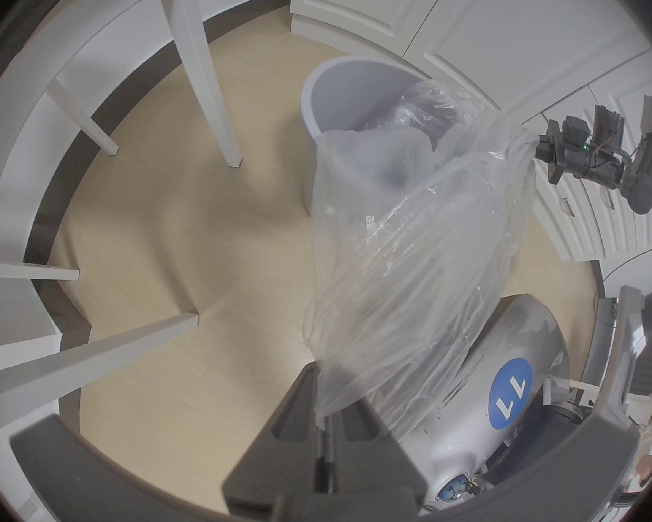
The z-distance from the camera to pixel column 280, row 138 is 0.394 meters.
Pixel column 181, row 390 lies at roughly 0.307 meters from the camera.
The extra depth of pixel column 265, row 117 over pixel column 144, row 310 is 0.082 meters.
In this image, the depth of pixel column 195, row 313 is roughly 0.333 meters.
